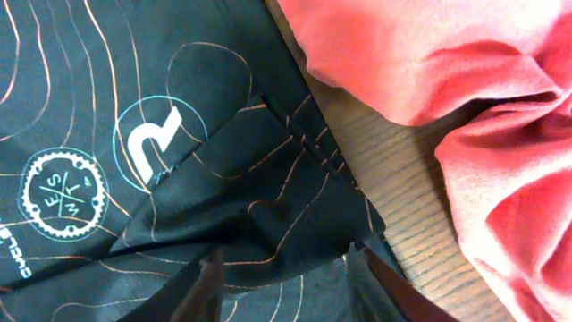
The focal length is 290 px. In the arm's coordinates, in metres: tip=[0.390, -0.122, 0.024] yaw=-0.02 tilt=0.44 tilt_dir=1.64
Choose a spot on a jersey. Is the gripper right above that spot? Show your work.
Jersey: at (134, 89)
Going straight down, the gripper lands at: (285, 244)
Error right in the picture ≈ -0.068 m
Error up in the picture ≈ 0.067 m
Picture right, in the arm's axes = (cos(yaw), sin(yaw)) = (cos(-0.02), sin(-0.02)) = (1.000, -0.020)
Picture up, in the arm's axes = (-sin(yaw), cos(yaw)) = (0.020, 1.000)
Move = error right × picture right + error up × picture up = -0.068 × (1.000, -0.020) + 0.067 × (0.020, 1.000) = (-0.067, 0.068) m
New position = tip + move = (0.390, -0.122) + (-0.067, 0.068) = (0.323, -0.054) m
Length of the move = √((-0.067)² + 0.068²) = 0.095 m
Lined up (within 0.02 m)? 0.095 ≥ 0.02, so no
